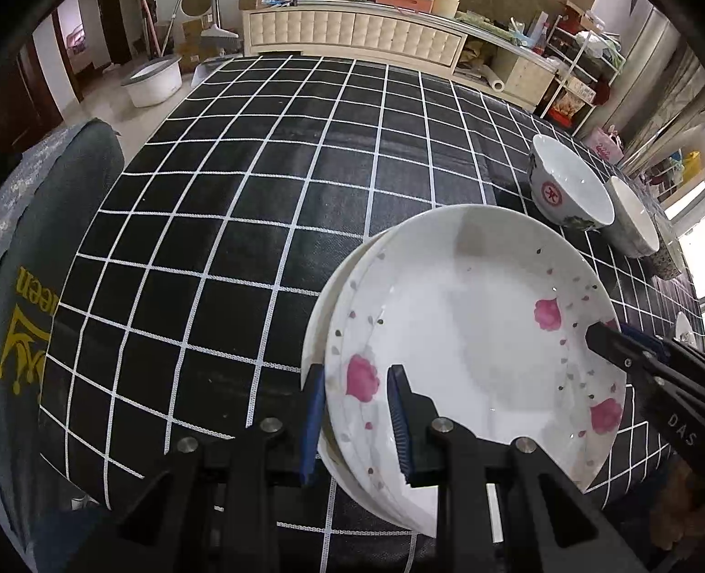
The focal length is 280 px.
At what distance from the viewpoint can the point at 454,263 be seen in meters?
0.155

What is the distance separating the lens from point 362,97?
0.268 m

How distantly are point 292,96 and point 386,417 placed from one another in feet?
1.044

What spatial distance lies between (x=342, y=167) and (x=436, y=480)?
215 millimetres

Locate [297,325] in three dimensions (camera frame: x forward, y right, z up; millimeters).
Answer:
(156, -32, -22)

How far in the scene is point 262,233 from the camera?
17.8 centimetres

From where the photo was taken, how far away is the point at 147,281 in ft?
0.506

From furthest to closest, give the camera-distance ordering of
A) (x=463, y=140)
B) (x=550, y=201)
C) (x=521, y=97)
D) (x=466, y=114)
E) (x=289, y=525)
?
(x=521, y=97) → (x=466, y=114) → (x=463, y=140) → (x=550, y=201) → (x=289, y=525)

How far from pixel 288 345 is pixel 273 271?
1.86 inches

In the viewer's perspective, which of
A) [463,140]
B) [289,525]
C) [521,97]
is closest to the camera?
[289,525]

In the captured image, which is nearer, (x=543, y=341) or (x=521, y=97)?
(x=543, y=341)

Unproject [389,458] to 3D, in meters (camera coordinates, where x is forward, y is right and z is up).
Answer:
(0.101, 0.015, -0.072)

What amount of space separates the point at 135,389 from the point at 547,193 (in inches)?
13.50

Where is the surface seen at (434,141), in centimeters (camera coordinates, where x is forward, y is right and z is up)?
(24.5, 8.1, 14.6)

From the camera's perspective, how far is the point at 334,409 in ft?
0.318

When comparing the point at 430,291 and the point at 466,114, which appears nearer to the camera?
the point at 430,291

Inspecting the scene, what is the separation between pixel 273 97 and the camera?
9.99 inches

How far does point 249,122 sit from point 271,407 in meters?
0.254

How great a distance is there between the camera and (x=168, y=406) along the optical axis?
0.125 m

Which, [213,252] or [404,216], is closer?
[213,252]

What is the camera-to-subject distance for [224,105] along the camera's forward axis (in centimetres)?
24.3

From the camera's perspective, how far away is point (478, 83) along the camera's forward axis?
44.55 inches

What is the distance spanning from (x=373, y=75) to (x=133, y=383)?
421mm
